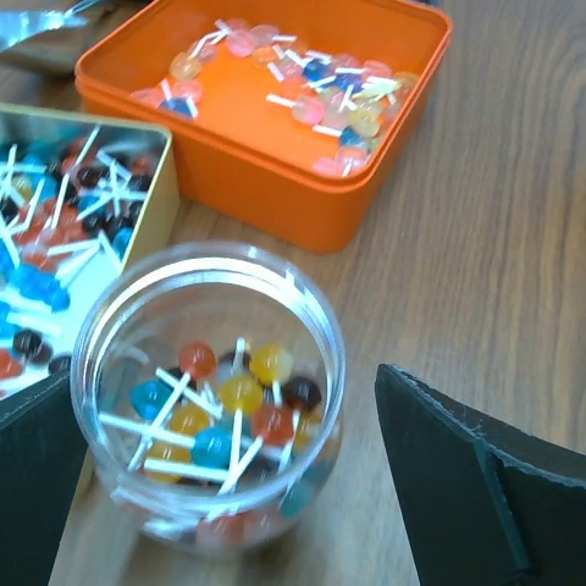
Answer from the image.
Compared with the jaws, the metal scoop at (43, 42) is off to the left.
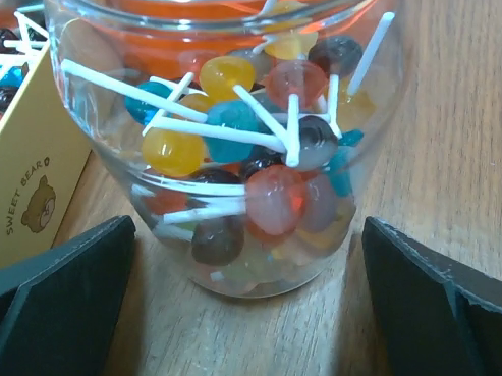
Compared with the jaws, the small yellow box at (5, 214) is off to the left.
